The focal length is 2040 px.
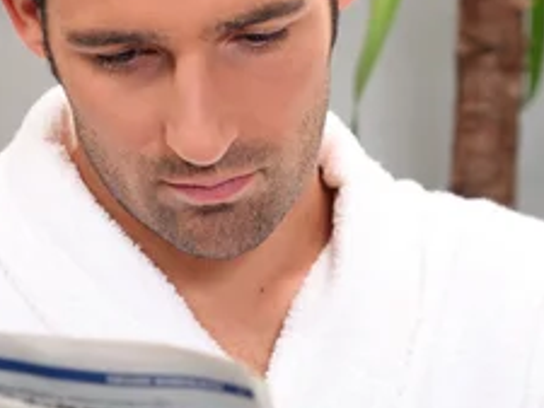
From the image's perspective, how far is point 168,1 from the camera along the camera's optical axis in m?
1.26

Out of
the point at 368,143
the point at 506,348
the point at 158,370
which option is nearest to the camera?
the point at 158,370

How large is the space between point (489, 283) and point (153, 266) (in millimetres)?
274

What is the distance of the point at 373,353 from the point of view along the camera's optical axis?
147 centimetres

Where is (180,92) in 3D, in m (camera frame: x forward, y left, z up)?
(1.28, 0.06, 0.07)

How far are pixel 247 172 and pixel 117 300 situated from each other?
16cm

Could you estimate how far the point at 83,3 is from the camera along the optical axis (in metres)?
1.29

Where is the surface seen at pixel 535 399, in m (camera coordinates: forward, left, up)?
(1.52, -0.20, -0.15)

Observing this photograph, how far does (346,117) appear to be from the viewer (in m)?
2.43

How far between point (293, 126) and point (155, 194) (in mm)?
101

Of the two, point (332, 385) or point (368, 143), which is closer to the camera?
point (332, 385)

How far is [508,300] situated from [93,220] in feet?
1.08

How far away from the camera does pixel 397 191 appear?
1.57 meters

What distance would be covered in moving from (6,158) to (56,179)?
64 millimetres

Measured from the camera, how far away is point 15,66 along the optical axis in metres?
2.39

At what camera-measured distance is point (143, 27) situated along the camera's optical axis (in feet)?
4.17

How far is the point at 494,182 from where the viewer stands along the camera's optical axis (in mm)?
2253

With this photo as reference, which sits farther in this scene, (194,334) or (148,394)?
(194,334)

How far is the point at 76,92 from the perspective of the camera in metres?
1.35

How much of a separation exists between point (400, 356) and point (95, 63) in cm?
33

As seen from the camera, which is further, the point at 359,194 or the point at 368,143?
the point at 368,143

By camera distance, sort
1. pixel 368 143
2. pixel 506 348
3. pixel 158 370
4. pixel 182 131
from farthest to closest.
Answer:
pixel 368 143 > pixel 506 348 > pixel 182 131 > pixel 158 370

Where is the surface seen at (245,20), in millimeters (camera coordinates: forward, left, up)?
(1279, 16, 114)
